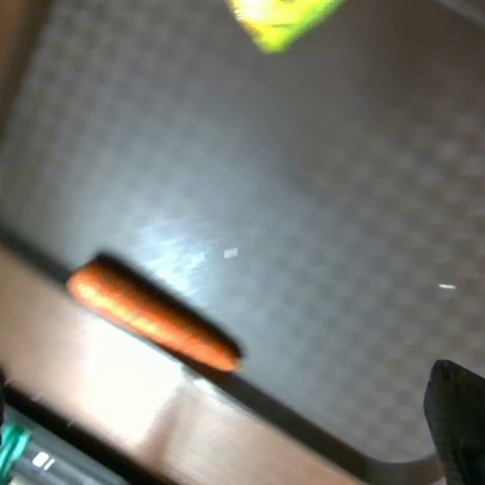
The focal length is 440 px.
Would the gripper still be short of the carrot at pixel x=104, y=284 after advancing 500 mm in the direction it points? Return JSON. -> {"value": false}
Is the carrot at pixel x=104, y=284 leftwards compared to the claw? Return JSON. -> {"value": true}
